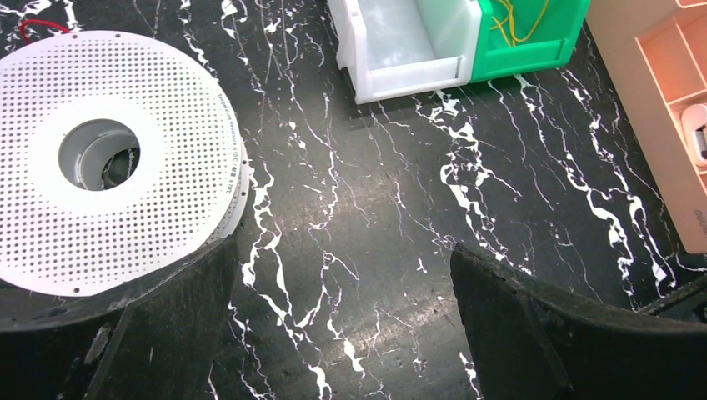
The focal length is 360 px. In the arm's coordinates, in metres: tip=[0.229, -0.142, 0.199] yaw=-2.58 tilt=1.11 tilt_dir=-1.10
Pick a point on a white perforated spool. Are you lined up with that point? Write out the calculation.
White perforated spool: pixel (87, 239)
Where the gripper would land if it went straight down: (308, 267)
Error right in the image ≈ -0.155 m
Error up in the image ≈ 0.014 m
Image right, in the arm's axes = (cos(yaw), sin(yaw)) = (cos(-2.58), sin(-2.58)) = (-0.846, -0.533)
Image up, in the arm's axes = (-sin(yaw), cos(yaw)) = (0.533, -0.846)
Move = error right × image right + error up × image up = -0.155 × (-0.846, -0.533) + 0.014 × (0.533, -0.846) = (0.139, 0.071) m
Goal = tip + move = (0.229, -0.142) + (0.139, 0.071) = (0.368, -0.071) m
Length of the move = √(0.139² + 0.071²) = 0.156 m
Lined up (within 0.02 m)? 0.156 ≥ 0.02, so no
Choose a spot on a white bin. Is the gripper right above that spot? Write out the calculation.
White bin: pixel (408, 39)
Where the gripper would land if it went straight down: (308, 267)
Error right in the image ≈ 0.103 m
Error up in the image ≈ 0.246 m
Image right, in the arm's axes = (cos(yaw), sin(yaw)) = (cos(-2.58), sin(-2.58)) = (-0.846, -0.533)
Image up, in the arm's axes = (-sin(yaw), cos(yaw)) = (0.533, -0.846)
Move = error right × image right + error up × image up = 0.103 × (-0.846, -0.533) + 0.246 × (0.533, -0.846) = (0.044, -0.263) m
Goal = tip + move = (0.229, -0.142) + (0.044, -0.263) = (0.273, -0.405) m
Length of the move = √(0.044² + (-0.263)²) = 0.267 m
Lined up (within 0.02 m)? 0.267 ≥ 0.02, so no
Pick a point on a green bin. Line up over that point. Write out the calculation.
Green bin: pixel (544, 53)
Where the gripper would land if it went straight down: (308, 267)
Error right in the image ≈ 0.234 m
Error up in the image ≈ 0.218 m
Image right, in the arm's axes = (cos(yaw), sin(yaw)) = (cos(-2.58), sin(-2.58)) = (-0.846, -0.533)
Image up, in the arm's axes = (-sin(yaw), cos(yaw)) = (0.533, -0.846)
Move = error right × image right + error up × image up = 0.234 × (-0.846, -0.533) + 0.218 × (0.533, -0.846) = (-0.082, -0.309) m
Goal = tip + move = (0.229, -0.142) + (-0.082, -0.309) = (0.147, -0.451) m
Length of the move = √((-0.082)² + (-0.309)²) = 0.320 m
Lined up before the move (within 0.02 m)? 0.320 ≥ 0.02, so no
